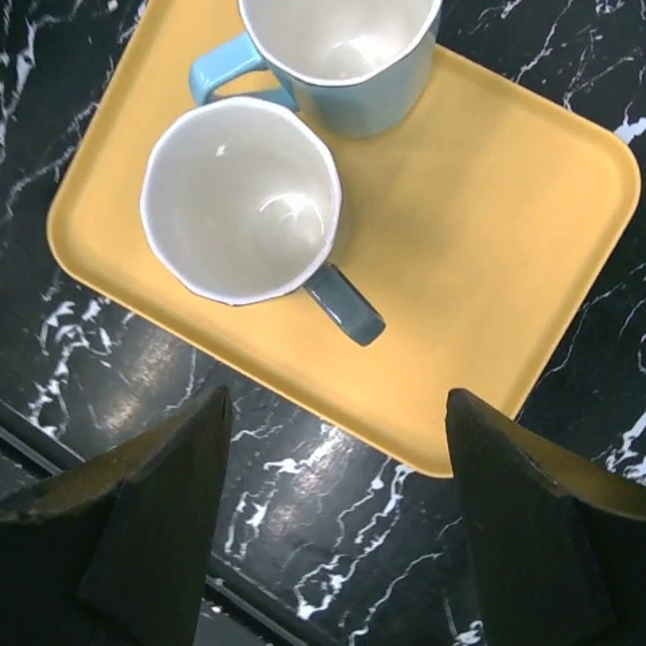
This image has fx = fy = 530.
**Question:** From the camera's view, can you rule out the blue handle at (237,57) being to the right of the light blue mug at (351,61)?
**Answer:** yes

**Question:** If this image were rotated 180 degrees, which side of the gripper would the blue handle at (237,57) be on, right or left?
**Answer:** right

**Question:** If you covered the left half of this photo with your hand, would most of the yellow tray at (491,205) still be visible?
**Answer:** yes

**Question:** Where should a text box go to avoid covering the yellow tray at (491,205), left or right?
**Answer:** left

